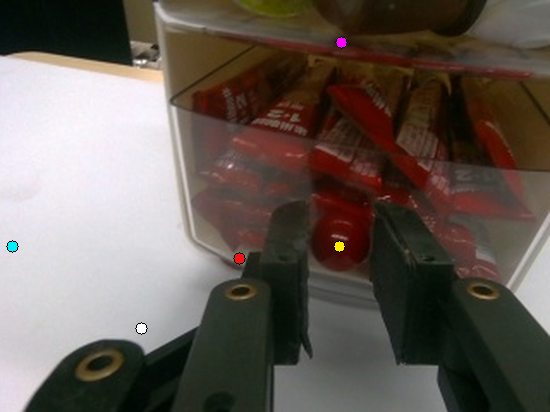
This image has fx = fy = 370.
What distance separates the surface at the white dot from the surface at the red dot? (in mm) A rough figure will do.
Approx. 46 millimeters
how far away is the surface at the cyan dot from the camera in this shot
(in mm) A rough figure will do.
Approx. 185 millimeters
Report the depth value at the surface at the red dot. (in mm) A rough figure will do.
Approx. 149 millimeters
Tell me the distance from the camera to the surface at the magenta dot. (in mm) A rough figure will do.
Approx. 92 millimeters
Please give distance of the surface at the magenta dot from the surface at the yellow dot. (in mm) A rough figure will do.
Approx. 51 millimeters
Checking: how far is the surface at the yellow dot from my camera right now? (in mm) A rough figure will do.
Approx. 85 millimeters
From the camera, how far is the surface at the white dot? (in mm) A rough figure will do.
Approx. 149 millimeters
